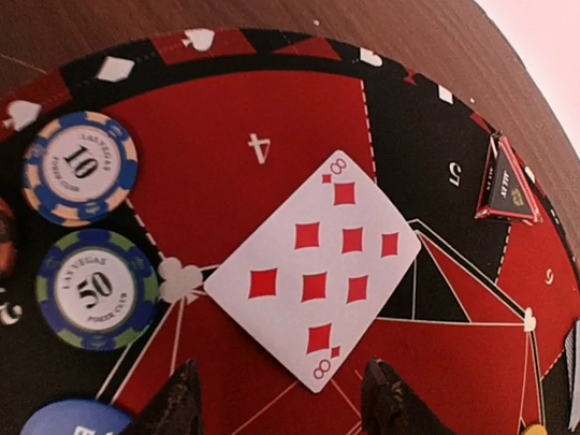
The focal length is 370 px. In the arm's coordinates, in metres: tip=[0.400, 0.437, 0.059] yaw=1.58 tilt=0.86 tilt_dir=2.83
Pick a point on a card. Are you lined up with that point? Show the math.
Card: at (317, 272)
Where the gripper would land if it went straight down: (254, 370)
Gap right in the picture ≈ 0.025 m
Gap up in the picture ≈ 0.037 m
Picture right, in the arm's axes = (cos(yaw), sin(yaw)) = (cos(1.58), sin(1.58)) = (-0.009, 1.000)
Picture up, in the arm's axes = (-sin(yaw), cos(yaw)) = (-1.000, -0.009)
Move = gap right · picture right + gap up · picture up = 0.025 · (-0.009, 1.000) + 0.037 · (-1.000, -0.009) = (-0.037, 0.025) m
Target = tip + move = (0.400, 0.437) + (-0.037, 0.025) = (0.363, 0.462) m
Length of the move = √((-0.037)² + 0.025²) = 0.045 m
Lined up (within 0.02 m)? 0.045 ≥ 0.02, so no
